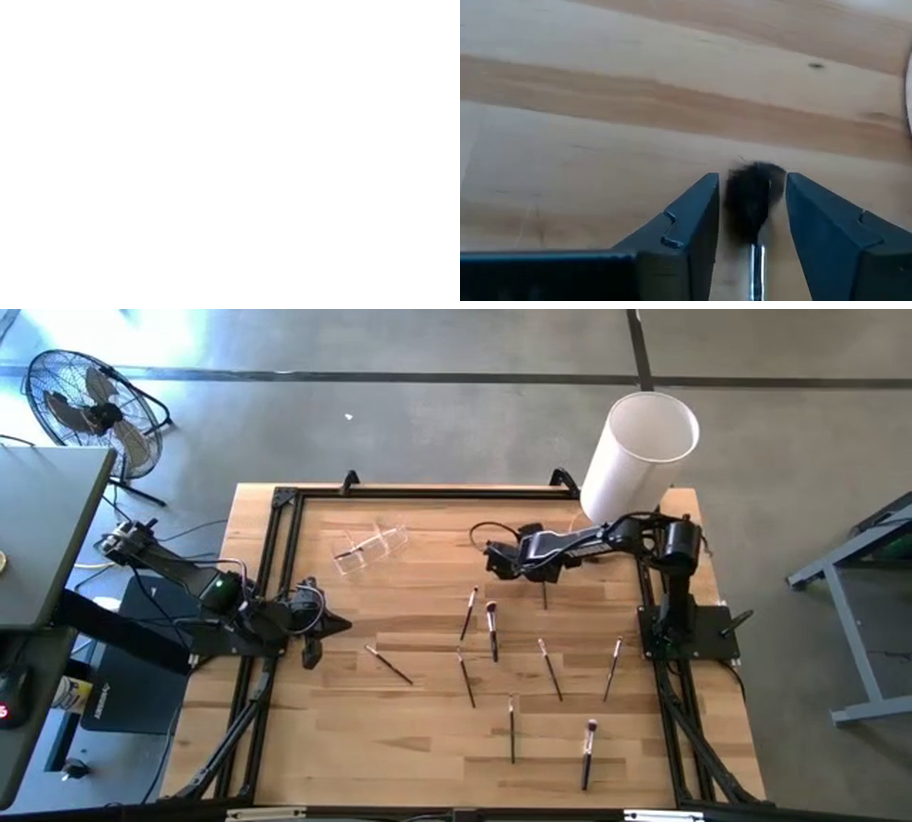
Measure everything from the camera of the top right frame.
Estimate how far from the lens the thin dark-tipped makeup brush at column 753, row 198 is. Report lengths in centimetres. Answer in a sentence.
The depth is 12.2 centimeters.
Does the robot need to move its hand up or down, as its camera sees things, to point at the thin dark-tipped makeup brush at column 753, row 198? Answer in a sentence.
Move down in the image.
